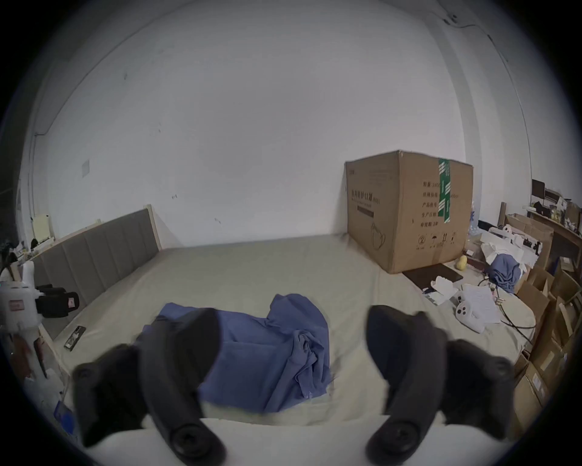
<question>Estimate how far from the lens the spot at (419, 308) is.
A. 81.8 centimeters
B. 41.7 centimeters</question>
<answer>B. 41.7 centimeters</answer>
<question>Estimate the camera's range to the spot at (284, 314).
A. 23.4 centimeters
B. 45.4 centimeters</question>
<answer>B. 45.4 centimeters</answer>
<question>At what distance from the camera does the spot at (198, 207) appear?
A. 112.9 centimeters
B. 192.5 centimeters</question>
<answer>A. 112.9 centimeters</answer>
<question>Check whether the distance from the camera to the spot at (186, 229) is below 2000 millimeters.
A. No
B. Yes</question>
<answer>B. Yes</answer>
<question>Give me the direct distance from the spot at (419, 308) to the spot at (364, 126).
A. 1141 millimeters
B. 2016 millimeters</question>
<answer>A. 1141 millimeters</answer>
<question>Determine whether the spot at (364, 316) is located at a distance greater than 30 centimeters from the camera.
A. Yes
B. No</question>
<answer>A. Yes</answer>
